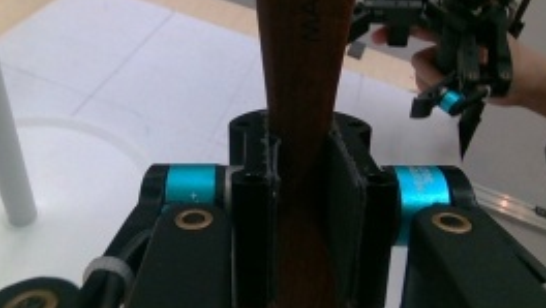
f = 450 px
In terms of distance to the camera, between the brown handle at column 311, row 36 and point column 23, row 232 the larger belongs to point column 23, row 232.
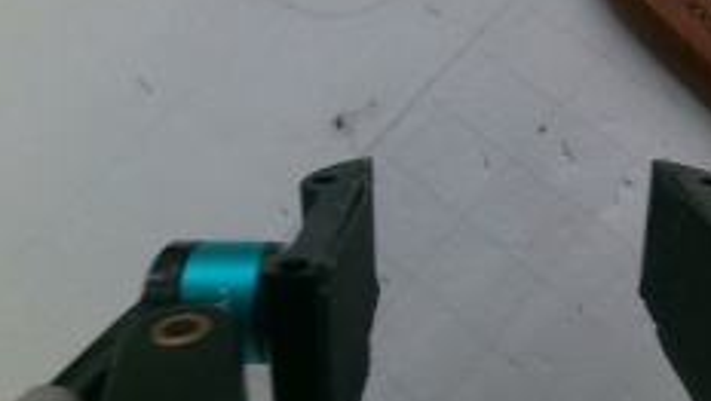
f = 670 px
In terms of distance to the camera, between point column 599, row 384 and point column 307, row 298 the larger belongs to point column 599, row 384.
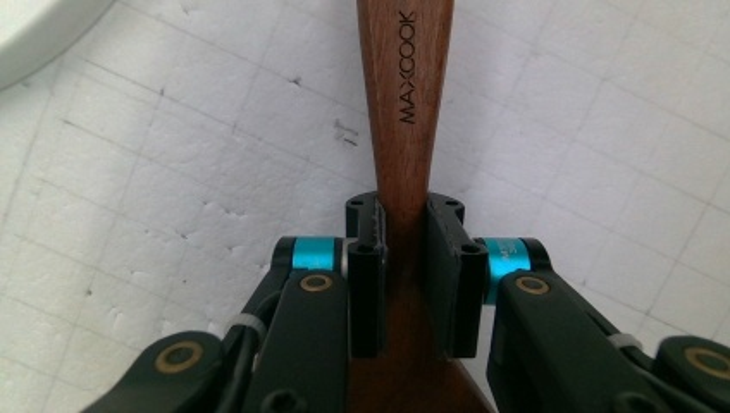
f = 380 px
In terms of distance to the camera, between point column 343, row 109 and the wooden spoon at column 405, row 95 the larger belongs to point column 343, row 109.
